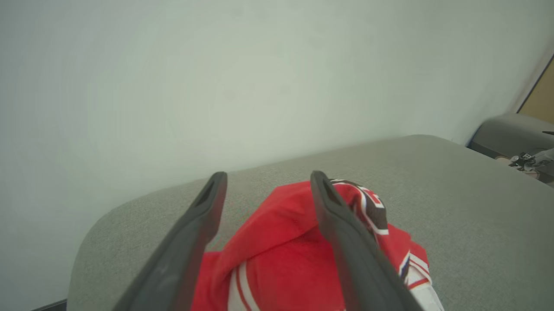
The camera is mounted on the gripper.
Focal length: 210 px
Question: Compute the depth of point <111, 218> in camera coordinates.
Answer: 24.0 centimeters

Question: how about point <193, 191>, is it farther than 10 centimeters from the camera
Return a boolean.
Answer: true

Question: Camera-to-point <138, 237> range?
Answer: 21.7 centimeters

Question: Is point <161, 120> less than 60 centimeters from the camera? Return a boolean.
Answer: true

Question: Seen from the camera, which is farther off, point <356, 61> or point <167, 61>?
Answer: point <356, 61>

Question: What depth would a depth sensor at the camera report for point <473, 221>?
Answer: 31.7 centimeters

